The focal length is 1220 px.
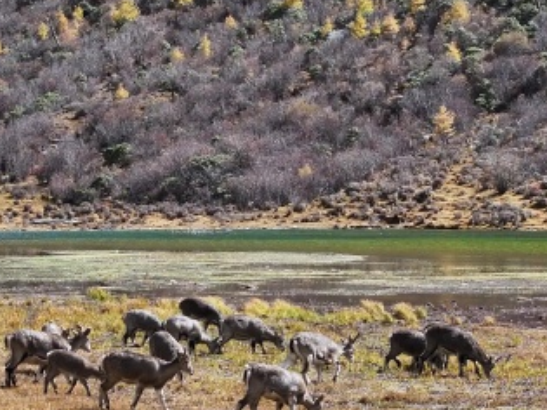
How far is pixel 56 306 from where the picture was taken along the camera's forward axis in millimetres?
40603

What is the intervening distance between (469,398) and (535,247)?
55973 mm

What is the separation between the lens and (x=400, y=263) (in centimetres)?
6434

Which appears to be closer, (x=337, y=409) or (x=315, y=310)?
(x=337, y=409)

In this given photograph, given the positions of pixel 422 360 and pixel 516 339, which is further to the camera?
pixel 516 339

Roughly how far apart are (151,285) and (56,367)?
28625mm

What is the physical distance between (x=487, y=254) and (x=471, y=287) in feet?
71.9

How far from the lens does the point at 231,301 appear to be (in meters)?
44.1

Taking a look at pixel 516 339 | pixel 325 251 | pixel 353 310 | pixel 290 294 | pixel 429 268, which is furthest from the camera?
pixel 325 251

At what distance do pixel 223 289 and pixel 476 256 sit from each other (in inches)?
986

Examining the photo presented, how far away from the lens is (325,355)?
81.6 feet

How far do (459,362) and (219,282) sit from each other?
1063 inches

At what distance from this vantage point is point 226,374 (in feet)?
85.5

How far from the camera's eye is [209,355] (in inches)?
1167

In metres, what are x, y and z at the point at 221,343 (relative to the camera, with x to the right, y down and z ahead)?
(-1.27, 3.36, 29.72)

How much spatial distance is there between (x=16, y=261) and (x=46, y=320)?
33.6 metres

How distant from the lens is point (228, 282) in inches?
2077

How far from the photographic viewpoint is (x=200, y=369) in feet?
88.2

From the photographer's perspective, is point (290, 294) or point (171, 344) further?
point (290, 294)

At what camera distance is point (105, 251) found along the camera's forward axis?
78742mm

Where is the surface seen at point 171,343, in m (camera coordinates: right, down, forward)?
(-2.07, 2.79, 24.66)

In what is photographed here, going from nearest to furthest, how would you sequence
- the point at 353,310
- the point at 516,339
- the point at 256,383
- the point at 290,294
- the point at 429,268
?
the point at 256,383
the point at 516,339
the point at 353,310
the point at 290,294
the point at 429,268

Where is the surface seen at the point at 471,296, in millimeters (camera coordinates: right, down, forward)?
(7646, 3522, 46957)
